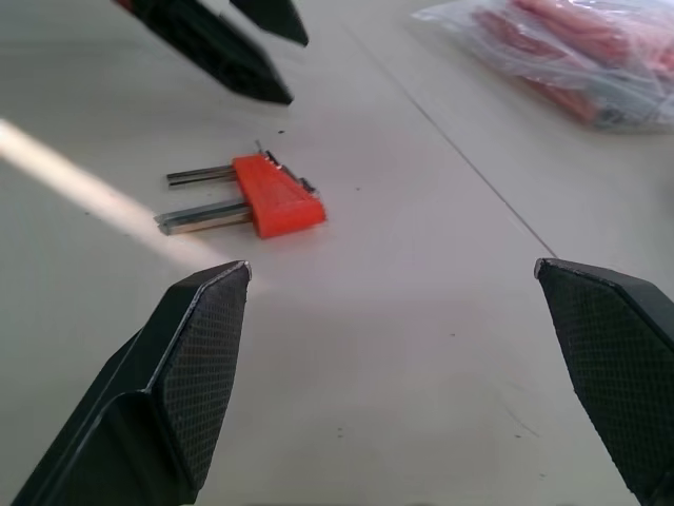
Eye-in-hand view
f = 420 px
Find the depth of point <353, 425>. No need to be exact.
11cm
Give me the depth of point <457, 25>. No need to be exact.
43cm
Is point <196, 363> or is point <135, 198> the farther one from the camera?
Point <135, 198>
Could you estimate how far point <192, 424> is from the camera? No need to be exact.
7cm
